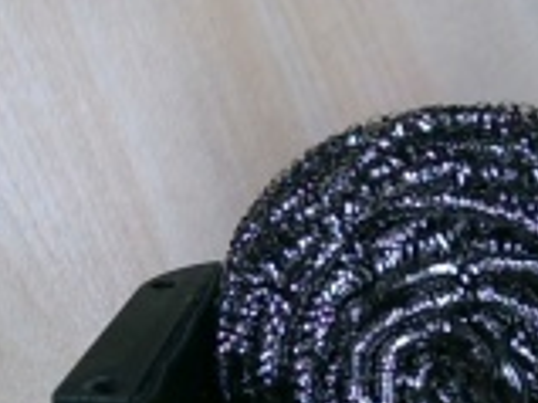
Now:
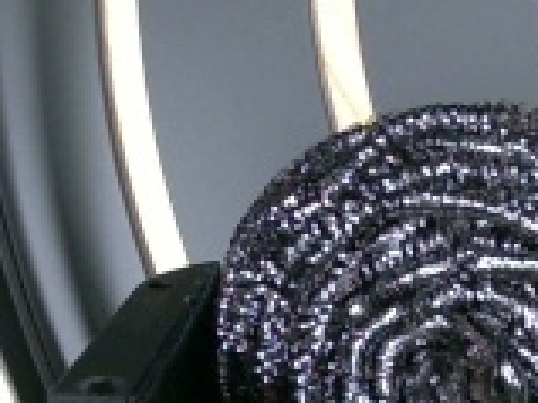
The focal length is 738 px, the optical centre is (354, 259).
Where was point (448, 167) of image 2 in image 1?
moved
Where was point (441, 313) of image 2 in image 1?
moved
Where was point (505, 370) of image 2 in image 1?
moved
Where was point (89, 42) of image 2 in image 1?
out of view
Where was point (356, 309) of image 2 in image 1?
moved
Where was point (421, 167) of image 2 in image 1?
moved
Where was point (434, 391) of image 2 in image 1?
moved
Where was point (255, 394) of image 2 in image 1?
on the gripper
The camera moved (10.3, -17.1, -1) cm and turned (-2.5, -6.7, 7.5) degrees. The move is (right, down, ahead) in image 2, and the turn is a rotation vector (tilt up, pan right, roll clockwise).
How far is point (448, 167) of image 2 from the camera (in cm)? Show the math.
Same point in image 1: it moved, so can't triangulate
Depth by eye ≈ 7.3 cm
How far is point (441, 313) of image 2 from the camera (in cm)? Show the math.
Same point in image 1: it moved, so can't triangulate
Depth by eye ≈ 7.0 cm
